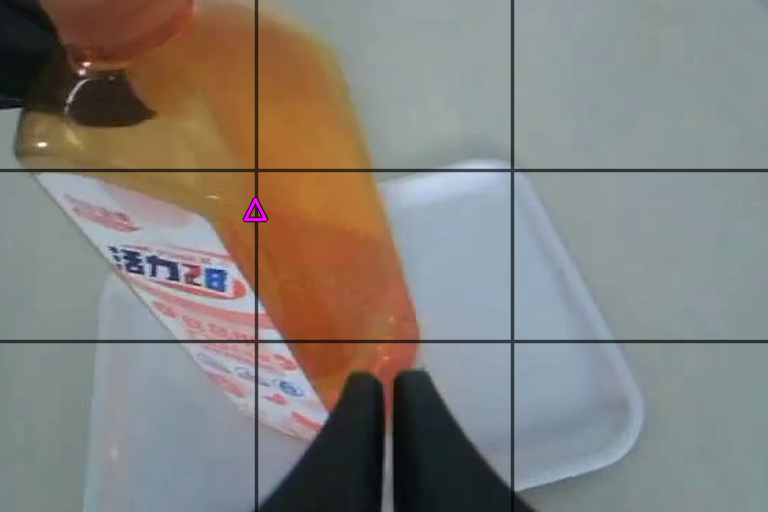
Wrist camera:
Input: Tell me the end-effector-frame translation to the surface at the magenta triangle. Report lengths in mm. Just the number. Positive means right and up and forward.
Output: -36, 15, 74
